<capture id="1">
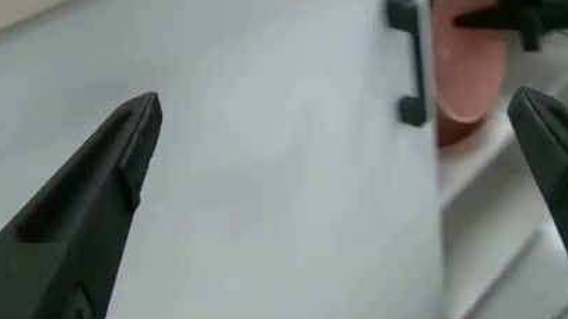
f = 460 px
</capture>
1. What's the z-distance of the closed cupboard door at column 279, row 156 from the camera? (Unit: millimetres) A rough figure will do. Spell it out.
two hundred fifty-nine millimetres
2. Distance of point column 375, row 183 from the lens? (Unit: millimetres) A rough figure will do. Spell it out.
three hundred twenty-six millimetres
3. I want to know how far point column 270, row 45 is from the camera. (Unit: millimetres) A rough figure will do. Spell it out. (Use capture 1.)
two hundred twenty-five millimetres
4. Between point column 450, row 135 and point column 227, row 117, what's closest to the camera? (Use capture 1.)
point column 227, row 117
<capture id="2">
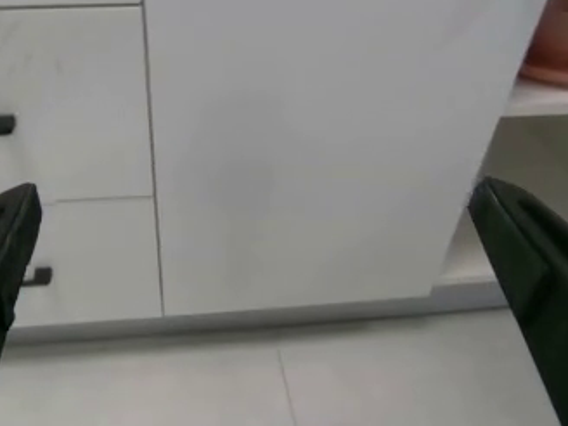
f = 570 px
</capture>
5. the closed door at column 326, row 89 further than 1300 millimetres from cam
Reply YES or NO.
NO
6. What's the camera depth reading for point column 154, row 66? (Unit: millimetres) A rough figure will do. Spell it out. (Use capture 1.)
one hundred ninety-four millimetres
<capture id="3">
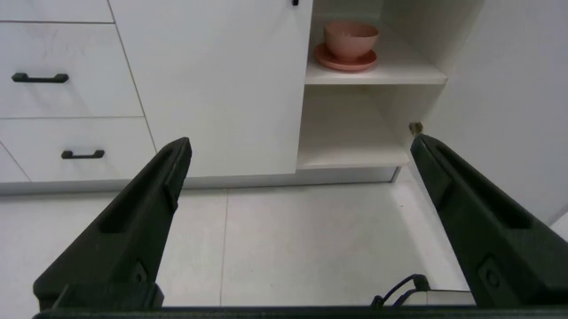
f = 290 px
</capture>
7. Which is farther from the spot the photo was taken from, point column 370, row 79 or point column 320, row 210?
point column 320, row 210
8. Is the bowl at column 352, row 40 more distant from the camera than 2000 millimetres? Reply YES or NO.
NO
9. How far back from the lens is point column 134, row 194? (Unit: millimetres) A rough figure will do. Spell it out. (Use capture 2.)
six hundred fourteen millimetres
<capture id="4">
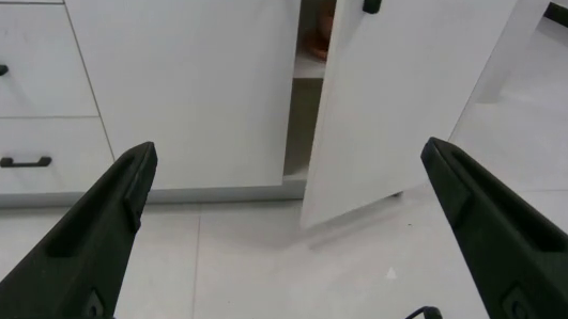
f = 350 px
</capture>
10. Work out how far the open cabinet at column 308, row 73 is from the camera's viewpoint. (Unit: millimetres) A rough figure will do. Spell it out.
seven hundred twenty-two millimetres
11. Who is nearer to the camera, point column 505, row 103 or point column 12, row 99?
point column 12, row 99
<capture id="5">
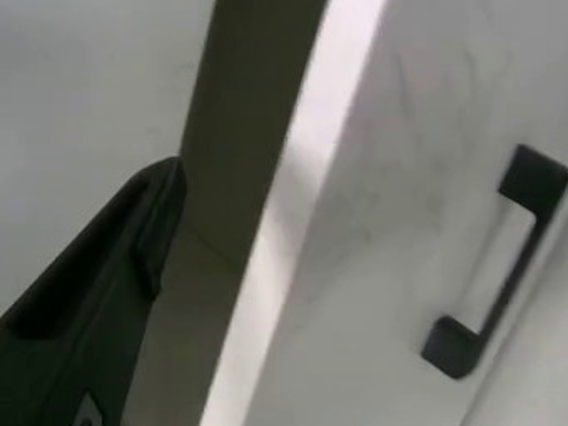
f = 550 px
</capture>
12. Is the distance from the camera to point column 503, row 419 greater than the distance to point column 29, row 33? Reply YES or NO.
YES
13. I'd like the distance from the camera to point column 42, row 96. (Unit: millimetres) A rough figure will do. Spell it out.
one hundred thirty-four millimetres
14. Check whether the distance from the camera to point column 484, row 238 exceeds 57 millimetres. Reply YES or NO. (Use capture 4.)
YES
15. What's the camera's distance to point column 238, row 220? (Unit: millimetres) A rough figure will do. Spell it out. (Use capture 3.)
eight hundred sixty millimetres
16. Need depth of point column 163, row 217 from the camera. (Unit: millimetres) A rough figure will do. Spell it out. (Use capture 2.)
six hundred forty-one millimetres
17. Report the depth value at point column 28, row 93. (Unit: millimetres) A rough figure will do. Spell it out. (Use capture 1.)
one hundred seventy millimetres
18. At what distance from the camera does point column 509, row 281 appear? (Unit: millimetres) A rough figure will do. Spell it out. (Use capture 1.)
eight hundred thirteen millimetres
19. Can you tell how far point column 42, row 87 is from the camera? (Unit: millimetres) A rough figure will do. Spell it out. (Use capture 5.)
one hundred thirty-three millimetres
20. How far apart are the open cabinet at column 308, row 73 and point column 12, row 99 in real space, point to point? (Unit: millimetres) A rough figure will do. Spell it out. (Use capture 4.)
five hundred seventy-three millimetres
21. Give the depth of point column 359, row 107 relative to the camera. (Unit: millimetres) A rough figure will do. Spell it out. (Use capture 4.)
six hundred thirty-four millimetres
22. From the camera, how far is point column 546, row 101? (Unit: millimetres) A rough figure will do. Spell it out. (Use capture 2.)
six hundred ninety-six millimetres
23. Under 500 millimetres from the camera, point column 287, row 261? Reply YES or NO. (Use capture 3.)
NO
